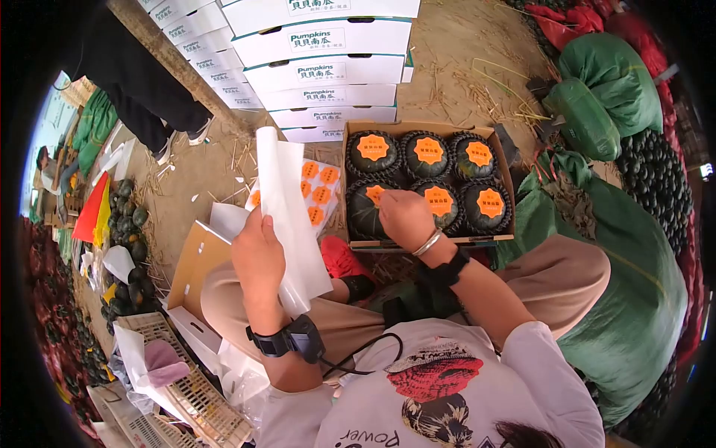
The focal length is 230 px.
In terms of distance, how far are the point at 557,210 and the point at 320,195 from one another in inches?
35.40

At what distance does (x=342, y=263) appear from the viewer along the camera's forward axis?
606 millimetres

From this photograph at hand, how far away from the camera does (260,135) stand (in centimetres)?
26.7

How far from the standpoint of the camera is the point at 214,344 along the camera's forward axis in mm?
557

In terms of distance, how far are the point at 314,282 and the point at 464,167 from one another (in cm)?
38.1

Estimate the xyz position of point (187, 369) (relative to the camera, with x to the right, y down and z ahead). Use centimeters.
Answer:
(-60.4, 45.2, 47.3)

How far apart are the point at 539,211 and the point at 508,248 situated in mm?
209

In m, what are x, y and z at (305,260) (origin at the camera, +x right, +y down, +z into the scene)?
(-0.103, 0.043, 0.355)

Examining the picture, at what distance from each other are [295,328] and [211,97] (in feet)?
1.98

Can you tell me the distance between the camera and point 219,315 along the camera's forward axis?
289 mm

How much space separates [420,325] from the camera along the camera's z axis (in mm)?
359

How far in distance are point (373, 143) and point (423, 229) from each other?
0.734 feet

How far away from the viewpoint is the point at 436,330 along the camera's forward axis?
0.33 metres

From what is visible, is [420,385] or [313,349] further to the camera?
[313,349]

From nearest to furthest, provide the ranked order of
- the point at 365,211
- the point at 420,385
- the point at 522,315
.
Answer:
the point at 420,385 → the point at 522,315 → the point at 365,211

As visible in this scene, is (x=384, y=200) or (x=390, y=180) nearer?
(x=384, y=200)

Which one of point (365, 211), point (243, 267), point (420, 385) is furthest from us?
point (365, 211)

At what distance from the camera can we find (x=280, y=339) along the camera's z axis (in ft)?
0.83

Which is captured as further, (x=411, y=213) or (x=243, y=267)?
(x=411, y=213)

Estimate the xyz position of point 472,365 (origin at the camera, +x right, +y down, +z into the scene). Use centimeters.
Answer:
(11.6, 14.9, 20.8)

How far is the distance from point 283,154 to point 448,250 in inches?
11.15

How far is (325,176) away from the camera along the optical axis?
27.24 inches

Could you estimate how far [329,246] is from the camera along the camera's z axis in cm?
62.1
